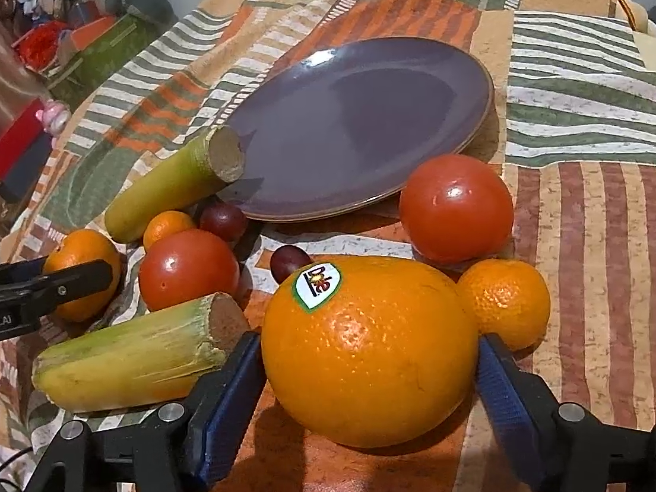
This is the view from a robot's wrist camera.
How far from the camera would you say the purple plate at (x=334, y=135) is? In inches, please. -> 9.1in
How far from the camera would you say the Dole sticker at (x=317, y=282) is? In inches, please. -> 3.7in
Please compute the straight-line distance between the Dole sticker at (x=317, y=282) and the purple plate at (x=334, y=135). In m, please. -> 0.160m
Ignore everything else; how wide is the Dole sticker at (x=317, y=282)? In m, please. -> 0.013m
